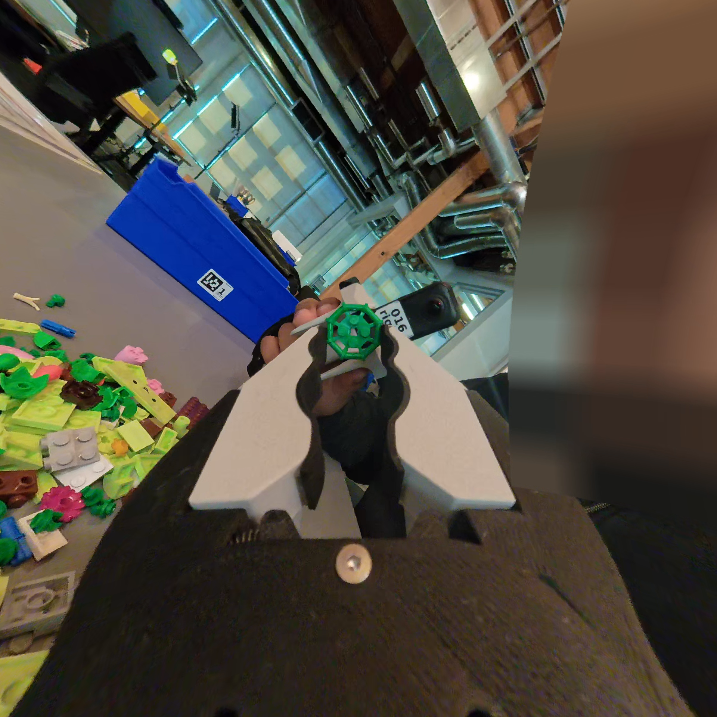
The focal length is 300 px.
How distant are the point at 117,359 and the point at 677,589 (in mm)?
403

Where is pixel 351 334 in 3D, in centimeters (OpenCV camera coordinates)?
(-0.4, -1.2, 15.4)

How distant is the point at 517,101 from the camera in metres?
2.687

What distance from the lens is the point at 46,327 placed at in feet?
0.594

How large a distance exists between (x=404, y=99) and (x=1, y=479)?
15.206 ft

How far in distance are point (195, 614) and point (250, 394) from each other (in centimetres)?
5.6

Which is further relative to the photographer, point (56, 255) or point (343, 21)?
point (343, 21)

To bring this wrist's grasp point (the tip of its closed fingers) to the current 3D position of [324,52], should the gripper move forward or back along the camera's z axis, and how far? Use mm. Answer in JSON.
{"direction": "forward", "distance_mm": 3557}

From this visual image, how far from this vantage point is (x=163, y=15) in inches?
155.87

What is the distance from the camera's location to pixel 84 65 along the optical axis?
1425 mm

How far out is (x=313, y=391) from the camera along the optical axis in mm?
103

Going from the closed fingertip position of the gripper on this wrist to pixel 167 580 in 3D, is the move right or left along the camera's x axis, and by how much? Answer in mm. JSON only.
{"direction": "left", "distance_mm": 32}

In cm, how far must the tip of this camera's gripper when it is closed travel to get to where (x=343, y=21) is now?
529.9

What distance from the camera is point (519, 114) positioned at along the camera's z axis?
275.8 centimetres

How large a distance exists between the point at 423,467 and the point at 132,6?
21.444ft

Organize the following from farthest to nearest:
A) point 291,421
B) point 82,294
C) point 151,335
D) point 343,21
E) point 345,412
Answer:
point 343,21 > point 345,412 > point 151,335 > point 82,294 > point 291,421

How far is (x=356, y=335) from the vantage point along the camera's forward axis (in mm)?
154

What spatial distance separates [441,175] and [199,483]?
14.724ft

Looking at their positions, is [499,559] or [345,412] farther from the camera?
[345,412]

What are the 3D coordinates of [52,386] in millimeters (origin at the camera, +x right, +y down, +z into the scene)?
(-145, 13, 143)

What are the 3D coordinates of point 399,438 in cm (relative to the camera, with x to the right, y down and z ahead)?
(1.1, 2.1, 7.8)

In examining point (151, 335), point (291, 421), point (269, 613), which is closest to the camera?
point (269, 613)

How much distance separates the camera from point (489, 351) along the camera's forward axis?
3.318m

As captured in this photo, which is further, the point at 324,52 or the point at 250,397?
the point at 324,52

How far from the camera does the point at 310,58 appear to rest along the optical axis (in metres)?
4.174

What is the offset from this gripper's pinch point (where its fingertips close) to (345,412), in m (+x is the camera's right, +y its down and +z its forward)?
(-0.018, 0.090, 0.268)

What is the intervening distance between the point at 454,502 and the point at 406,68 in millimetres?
4422
